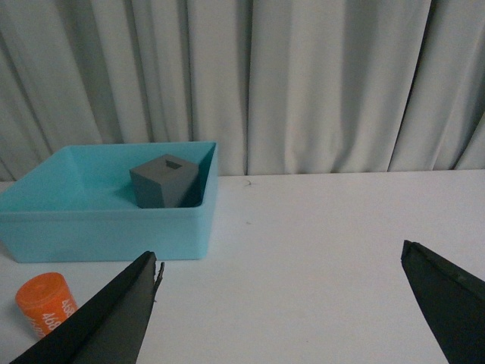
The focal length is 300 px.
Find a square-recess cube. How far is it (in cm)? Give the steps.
Location: (165, 181)
Endpoints: (133, 183), (198, 179)
Size in pixels = sqrt((198 - 133)^2 + (183 - 179)^2) = 65 px
Physical size: about 11.9 cm
Distance = focal length * physical size / size in pixels = 300 * 11.9 / 65 = 54.9 cm
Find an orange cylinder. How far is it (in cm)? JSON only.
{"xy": [46, 301], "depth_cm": 31.2}
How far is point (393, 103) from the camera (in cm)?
59.0
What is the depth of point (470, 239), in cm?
49.2
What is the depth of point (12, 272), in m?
0.46
